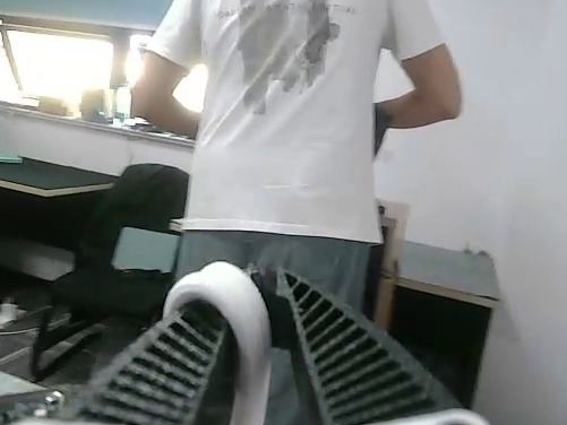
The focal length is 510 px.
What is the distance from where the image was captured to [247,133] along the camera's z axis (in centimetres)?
83.0

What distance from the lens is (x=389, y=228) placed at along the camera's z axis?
1209 mm

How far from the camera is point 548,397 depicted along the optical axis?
148.8cm

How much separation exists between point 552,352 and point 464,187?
0.542 metres

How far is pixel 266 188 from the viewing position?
0.823 m

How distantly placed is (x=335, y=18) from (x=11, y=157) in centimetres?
197.3

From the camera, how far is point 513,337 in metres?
1.535

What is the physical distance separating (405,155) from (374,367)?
1.659 meters

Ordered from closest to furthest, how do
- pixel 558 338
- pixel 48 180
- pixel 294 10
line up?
pixel 294 10 < pixel 558 338 < pixel 48 180

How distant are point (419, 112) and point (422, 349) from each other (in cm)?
86.8

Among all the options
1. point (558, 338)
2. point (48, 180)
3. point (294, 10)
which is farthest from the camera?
point (48, 180)

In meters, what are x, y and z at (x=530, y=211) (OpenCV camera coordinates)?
(0.736, -0.002, 1.514)

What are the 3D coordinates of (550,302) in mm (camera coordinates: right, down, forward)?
(771, 259, 1477)

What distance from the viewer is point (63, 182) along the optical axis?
2012 mm

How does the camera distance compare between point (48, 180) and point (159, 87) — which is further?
point (48, 180)

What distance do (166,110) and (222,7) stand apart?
0.695ft

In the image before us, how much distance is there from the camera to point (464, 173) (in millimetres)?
1629

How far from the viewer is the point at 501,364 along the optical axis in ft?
5.090

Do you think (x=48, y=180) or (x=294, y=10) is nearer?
(x=294, y=10)

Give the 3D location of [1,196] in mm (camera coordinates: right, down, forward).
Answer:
(-1226, -74, 2285)

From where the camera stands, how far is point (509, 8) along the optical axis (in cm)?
155.1

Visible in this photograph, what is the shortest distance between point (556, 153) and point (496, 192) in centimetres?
20.9

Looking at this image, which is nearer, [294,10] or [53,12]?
[294,10]
